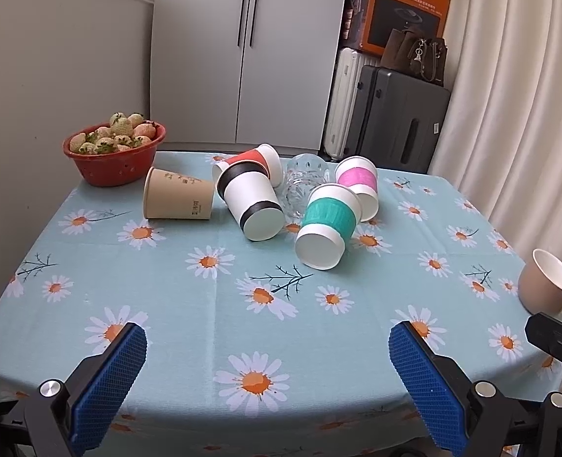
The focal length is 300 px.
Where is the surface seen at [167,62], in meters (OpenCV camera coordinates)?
(-0.596, -0.897, 1.374)

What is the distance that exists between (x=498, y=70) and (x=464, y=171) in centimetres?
48.1

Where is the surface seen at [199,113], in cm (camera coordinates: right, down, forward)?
(-44.9, -64.6, 157.4)

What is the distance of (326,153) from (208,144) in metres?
0.696

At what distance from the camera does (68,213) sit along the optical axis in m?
0.370

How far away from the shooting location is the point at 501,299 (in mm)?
344

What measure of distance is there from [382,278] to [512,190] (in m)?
0.913

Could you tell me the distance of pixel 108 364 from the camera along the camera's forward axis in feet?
0.248

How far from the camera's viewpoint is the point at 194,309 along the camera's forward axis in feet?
0.910

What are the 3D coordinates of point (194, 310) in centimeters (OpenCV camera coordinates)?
(-8.3, 7.9, 27.6)

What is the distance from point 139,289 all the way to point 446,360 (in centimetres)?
28.7

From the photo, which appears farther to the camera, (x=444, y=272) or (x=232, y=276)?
(x=444, y=272)

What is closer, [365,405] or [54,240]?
[365,405]

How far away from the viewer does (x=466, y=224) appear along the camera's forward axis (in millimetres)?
508

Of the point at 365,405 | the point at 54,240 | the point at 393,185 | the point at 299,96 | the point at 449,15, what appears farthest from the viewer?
the point at 299,96

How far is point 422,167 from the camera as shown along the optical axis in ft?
4.386

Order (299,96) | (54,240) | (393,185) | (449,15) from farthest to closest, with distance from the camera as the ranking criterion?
(299,96) → (449,15) → (393,185) → (54,240)

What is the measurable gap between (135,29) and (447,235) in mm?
1510

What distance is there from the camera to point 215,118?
160.7 centimetres

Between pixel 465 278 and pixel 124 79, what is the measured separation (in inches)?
56.88

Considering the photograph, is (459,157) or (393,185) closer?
(393,185)

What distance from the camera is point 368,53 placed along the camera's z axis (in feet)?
4.145

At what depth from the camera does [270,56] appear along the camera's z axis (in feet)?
4.709
